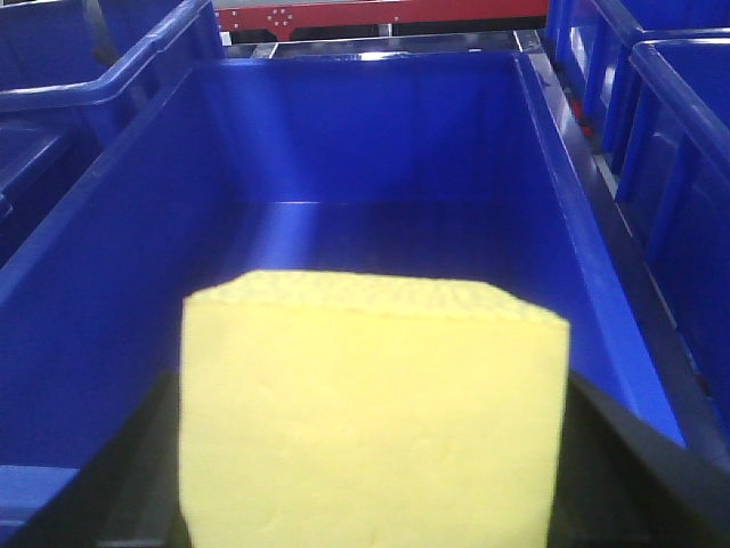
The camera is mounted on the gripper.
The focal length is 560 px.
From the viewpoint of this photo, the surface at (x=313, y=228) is 62.0 centimeters away.
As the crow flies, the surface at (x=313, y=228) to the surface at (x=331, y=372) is 54.5 centimeters.
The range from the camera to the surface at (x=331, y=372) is 7.9 centimeters.
